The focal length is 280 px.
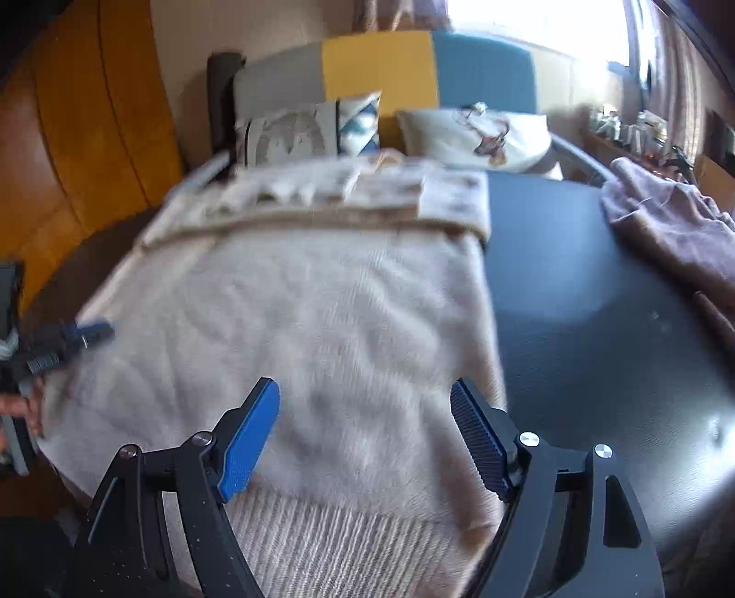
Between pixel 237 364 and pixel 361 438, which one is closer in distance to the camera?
pixel 361 438

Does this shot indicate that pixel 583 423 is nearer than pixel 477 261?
Yes

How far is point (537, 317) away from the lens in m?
0.185

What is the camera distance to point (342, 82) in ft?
2.351

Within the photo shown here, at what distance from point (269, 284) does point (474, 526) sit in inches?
8.32

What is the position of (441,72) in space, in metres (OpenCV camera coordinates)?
(0.255, -0.762, 0.655)

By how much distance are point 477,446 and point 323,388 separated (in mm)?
91

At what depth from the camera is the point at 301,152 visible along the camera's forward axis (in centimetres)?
76.3

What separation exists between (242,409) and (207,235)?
0.289 metres

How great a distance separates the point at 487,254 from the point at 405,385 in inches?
6.30

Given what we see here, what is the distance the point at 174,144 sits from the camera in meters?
1.072

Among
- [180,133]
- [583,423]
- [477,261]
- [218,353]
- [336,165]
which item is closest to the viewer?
[583,423]

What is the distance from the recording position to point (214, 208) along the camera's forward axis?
0.308m

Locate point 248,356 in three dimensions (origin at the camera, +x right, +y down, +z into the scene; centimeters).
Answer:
(-7.3, 3.2, 16.8)

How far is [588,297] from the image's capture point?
0.192 metres

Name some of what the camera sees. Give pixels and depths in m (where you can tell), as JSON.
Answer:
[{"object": "mauve garment", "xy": [675, 226]}, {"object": "ribbed hem", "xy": [345, 529], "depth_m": 0.095}]

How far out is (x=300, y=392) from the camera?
0.487 ft

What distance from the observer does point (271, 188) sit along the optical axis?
0.301 meters
